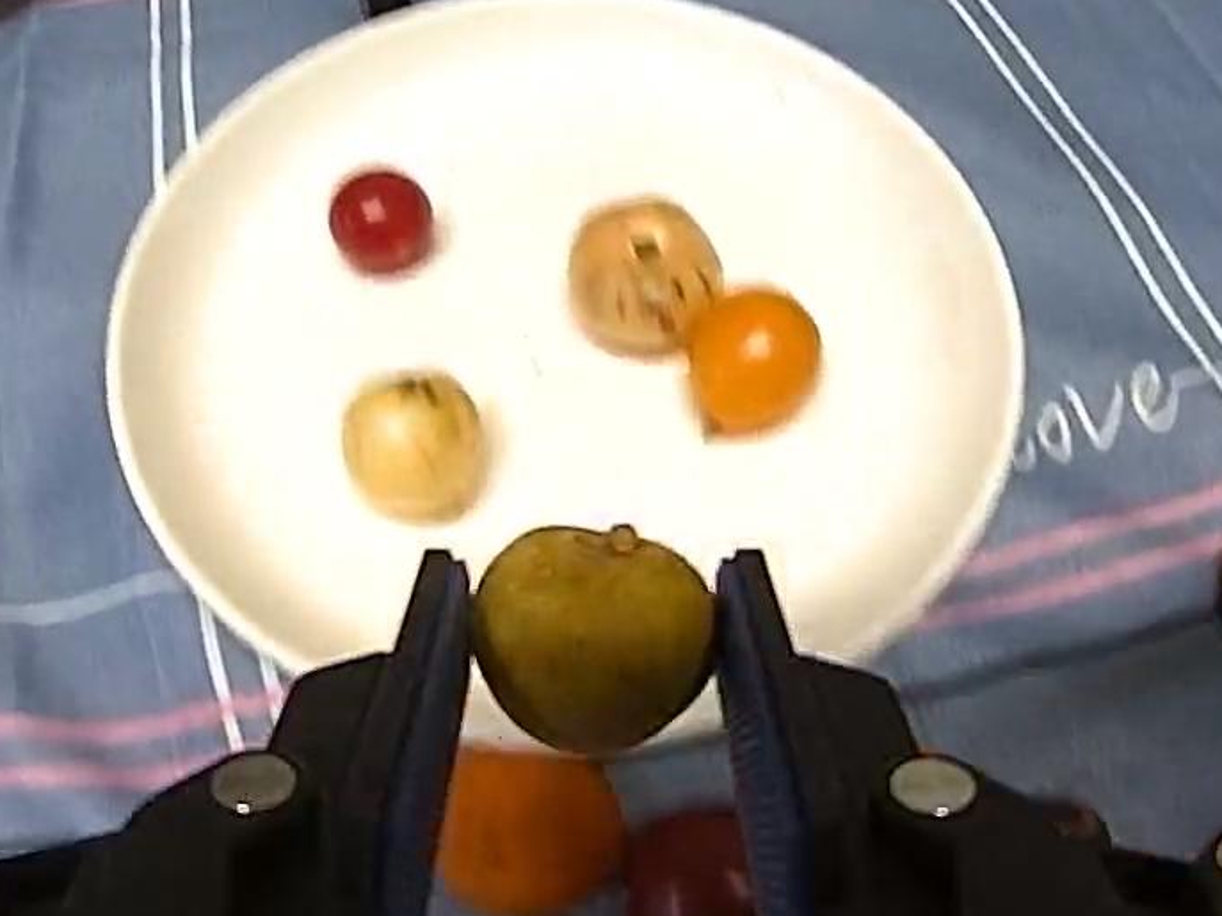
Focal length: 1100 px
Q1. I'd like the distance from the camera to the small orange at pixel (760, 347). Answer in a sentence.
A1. I'd say 28.3 centimeters.

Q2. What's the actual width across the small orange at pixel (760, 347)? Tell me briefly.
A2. Close to 3.6 centimeters.

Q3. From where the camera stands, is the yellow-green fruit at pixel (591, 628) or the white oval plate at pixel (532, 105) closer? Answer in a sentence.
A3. It looks like the yellow-green fruit is nearer.

